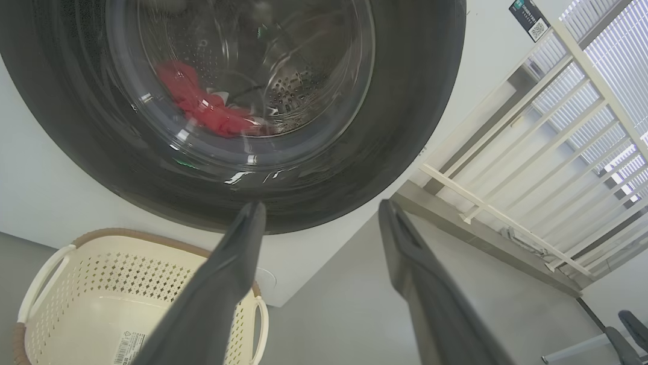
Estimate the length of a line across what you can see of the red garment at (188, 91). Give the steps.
True size ≈ 15.7 cm
Endpoints: (156, 66), (241, 133)
Apparent size = √((241 - 156)² + (133 - 66)²) = 108 px
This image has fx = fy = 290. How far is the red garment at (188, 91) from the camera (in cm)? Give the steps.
Distance from the camera = focal length × true size / apparent size = 290 × 15.7 / 108 = 42.2 cm
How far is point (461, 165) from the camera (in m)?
1.761
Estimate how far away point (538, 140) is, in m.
1.656
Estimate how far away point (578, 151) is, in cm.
164.8
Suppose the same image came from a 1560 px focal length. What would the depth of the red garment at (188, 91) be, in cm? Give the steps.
Distance from the camera = focal length × true size / apparent size = 1560 × 15.7 / 108 = 226.8 cm
